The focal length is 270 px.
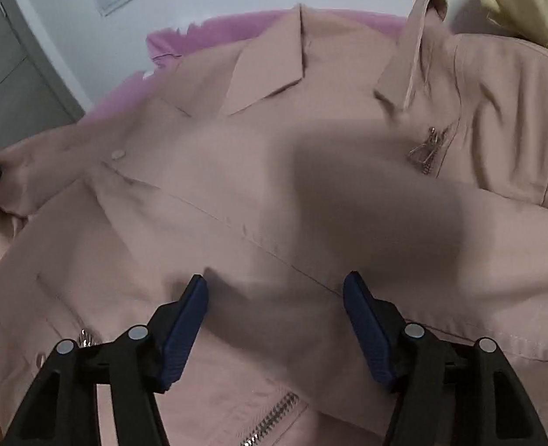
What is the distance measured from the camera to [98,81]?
2.461 ft

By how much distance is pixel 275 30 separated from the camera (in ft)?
0.695

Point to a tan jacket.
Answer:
(315, 175)

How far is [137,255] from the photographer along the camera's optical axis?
0.489 ft

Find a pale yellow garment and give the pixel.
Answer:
(543, 4)

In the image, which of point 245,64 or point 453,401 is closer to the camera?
point 453,401

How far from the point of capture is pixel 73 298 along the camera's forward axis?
0.137 meters

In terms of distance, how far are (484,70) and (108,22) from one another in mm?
760

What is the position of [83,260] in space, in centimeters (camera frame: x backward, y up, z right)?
(-15.3, -2.8, -13.4)

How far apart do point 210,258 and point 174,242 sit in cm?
2.6

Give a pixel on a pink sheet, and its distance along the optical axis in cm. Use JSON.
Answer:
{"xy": [211, 30], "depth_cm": 31.4}

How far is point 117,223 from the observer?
0.532 ft

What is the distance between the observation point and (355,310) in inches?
3.75

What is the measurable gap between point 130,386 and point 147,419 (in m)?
0.012

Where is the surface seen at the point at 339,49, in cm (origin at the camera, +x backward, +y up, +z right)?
(-20.2, 15.7, 6.0)

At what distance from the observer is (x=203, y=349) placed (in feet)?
0.395

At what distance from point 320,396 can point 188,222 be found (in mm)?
115

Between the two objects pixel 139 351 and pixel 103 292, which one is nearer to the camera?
pixel 139 351

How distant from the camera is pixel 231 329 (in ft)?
0.396
